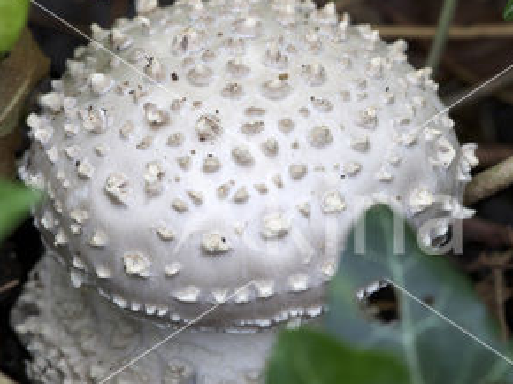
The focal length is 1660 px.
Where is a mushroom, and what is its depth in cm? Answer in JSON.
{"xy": [214, 195], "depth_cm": 27.4}
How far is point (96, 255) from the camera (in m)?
0.282
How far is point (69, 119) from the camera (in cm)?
28.9
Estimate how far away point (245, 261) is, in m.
0.276
